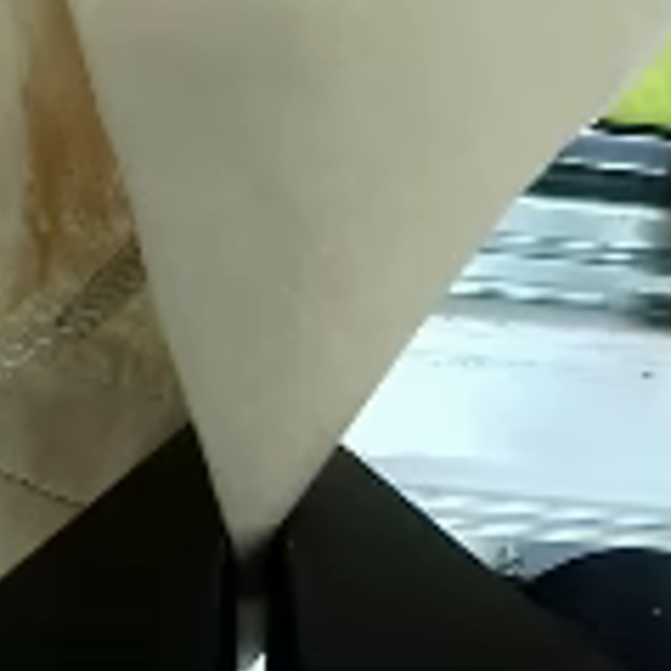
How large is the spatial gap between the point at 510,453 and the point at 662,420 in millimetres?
54

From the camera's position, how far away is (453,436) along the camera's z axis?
1.524ft

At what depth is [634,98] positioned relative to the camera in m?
0.408

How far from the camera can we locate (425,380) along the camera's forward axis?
0.453 metres

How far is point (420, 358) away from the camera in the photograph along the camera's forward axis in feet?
1.474

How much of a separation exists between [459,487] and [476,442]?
2.0 centimetres

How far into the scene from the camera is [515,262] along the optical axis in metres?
0.434

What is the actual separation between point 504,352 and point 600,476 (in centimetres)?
6.4

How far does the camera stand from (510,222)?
42.8 cm

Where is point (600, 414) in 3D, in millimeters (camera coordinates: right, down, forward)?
(93, 28, 463)

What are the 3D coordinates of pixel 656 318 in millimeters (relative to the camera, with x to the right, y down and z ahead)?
(108, -6, 446)

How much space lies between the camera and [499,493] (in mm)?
476

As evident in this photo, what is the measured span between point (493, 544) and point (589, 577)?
3.6 cm

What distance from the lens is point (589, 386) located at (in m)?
0.457

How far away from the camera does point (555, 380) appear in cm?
45.6

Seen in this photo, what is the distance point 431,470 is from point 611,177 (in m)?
0.123

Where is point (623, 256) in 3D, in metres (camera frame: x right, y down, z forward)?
(0.095, -0.026, 0.435)
